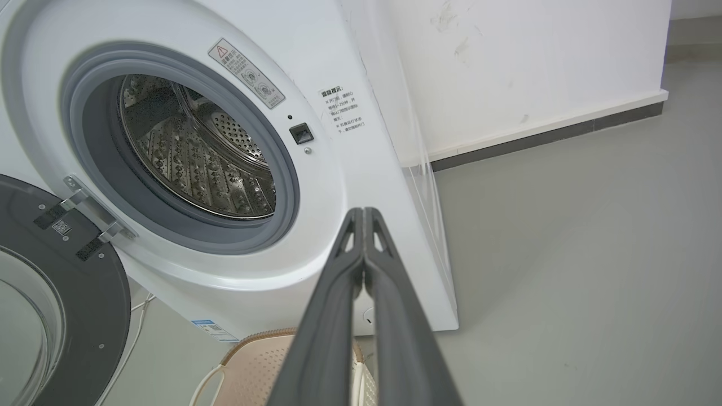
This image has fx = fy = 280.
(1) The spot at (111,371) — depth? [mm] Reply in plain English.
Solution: The spot at (111,371) has a depth from the camera of 457 mm.
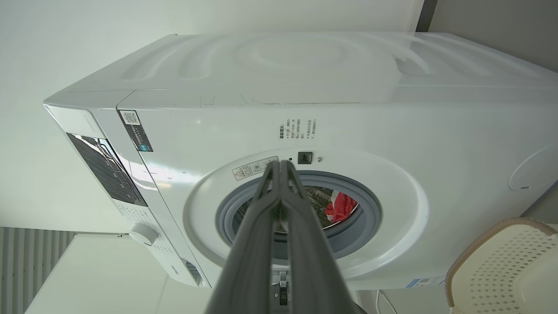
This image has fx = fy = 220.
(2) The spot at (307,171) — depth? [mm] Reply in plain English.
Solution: The spot at (307,171) has a depth from the camera of 359 mm.
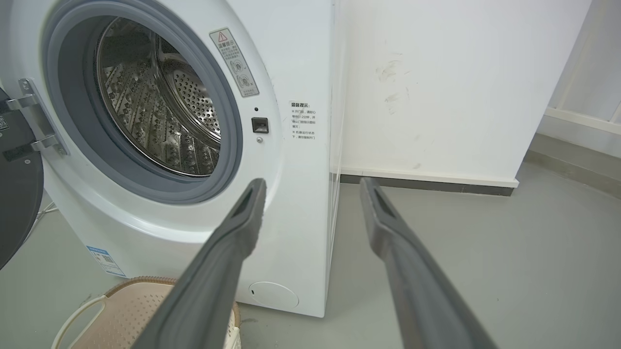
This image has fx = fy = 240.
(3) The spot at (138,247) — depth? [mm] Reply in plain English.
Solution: The spot at (138,247) has a depth from the camera of 536 mm.
